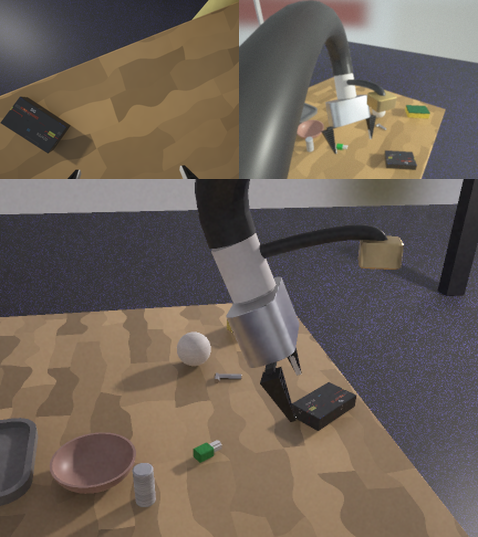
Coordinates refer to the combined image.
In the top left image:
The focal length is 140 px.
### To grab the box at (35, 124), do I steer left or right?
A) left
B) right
A

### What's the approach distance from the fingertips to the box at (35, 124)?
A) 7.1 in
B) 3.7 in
B

